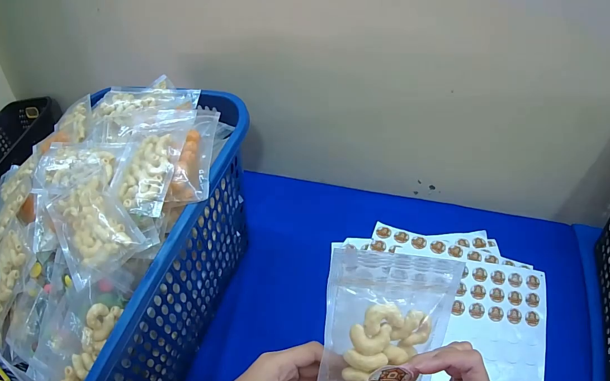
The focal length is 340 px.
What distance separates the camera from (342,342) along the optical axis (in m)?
0.216

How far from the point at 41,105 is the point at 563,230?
1569 millimetres

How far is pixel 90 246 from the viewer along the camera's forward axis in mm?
308

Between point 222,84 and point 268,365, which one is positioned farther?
point 222,84

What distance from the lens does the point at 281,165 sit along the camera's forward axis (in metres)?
0.780

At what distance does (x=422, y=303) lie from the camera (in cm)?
22.3

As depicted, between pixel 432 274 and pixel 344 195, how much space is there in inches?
21.47

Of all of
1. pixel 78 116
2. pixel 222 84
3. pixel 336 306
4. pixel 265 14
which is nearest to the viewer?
pixel 336 306

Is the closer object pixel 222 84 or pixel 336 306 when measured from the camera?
pixel 336 306

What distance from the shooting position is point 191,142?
0.428 meters

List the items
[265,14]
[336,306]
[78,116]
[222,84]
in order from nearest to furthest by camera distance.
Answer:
1. [336,306]
2. [78,116]
3. [265,14]
4. [222,84]

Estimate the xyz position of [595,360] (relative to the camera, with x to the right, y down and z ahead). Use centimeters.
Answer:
(52.3, 31.3, 39.9)

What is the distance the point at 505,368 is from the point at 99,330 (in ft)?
1.959

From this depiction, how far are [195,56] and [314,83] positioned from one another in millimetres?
263

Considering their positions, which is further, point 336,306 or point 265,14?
point 265,14

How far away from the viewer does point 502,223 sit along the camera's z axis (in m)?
0.663

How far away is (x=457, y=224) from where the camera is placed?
682mm

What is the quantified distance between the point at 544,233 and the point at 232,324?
2.262 ft

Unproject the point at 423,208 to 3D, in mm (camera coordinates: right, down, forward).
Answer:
(259, 40, 721)

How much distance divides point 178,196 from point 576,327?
0.705m

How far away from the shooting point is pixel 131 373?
1.022 ft

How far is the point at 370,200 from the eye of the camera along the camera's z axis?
0.753 m

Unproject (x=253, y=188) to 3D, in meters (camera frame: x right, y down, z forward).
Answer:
(-0.119, -0.005, 0.790)
